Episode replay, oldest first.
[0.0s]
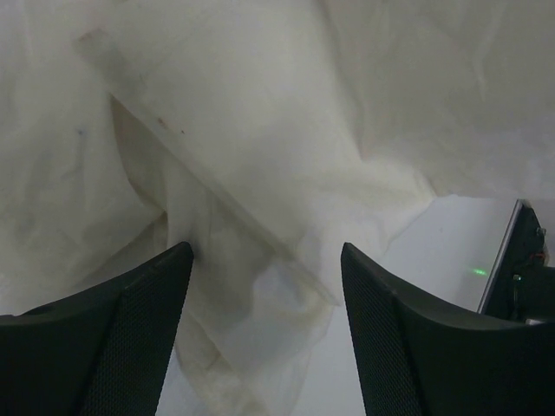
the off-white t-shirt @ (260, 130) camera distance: 18 centimeters
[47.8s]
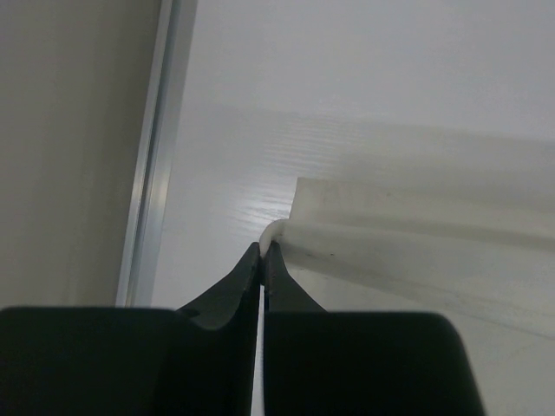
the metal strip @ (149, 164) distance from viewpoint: 30 centimeters
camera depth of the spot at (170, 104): 29 centimeters
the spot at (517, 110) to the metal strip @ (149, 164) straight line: 28 centimeters
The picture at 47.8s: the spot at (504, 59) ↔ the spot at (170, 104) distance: 25 centimeters
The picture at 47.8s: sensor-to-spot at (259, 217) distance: 26 centimeters
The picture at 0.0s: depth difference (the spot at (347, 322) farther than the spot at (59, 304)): 16 centimeters
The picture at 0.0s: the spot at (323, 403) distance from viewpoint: 23 centimeters
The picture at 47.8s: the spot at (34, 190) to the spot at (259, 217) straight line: 16 centimeters
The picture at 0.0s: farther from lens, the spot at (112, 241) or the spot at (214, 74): the spot at (214, 74)
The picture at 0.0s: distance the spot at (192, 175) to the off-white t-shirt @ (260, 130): 4 centimeters
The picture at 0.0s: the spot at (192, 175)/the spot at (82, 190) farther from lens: the spot at (192, 175)
